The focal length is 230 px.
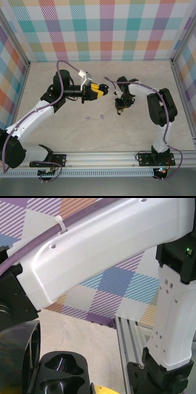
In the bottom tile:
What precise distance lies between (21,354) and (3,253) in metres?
0.191

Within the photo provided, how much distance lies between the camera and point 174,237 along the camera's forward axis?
0.841 feet

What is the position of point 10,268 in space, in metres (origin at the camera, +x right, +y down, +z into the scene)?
(-0.078, -0.025, 0.202)

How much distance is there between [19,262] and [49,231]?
45 mm

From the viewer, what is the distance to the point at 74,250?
8.61 inches

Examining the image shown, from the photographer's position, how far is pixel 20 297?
208 millimetres

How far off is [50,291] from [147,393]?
14.65 inches

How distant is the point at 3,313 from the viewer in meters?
0.195

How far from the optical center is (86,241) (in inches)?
8.65

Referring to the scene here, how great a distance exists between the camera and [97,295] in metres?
0.769

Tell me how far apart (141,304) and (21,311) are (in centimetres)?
61.1

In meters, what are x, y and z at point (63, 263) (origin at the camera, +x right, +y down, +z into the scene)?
(-0.032, -0.030, 0.219)

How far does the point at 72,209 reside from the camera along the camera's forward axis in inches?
25.31

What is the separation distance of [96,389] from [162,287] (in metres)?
0.297

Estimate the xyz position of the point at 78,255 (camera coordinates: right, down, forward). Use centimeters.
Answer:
(-1.9, -3.8, 22.2)

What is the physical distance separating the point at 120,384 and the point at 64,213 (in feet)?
1.523

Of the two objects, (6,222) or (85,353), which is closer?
(85,353)

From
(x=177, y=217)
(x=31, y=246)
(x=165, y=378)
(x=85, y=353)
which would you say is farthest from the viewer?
(x=85, y=353)

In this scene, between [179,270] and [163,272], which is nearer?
[179,270]

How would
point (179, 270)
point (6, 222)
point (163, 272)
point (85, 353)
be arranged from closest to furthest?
point (179, 270)
point (163, 272)
point (85, 353)
point (6, 222)

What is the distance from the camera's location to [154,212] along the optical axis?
23.3 centimetres

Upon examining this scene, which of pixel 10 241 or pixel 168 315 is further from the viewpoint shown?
pixel 10 241

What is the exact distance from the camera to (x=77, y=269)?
22.9 cm
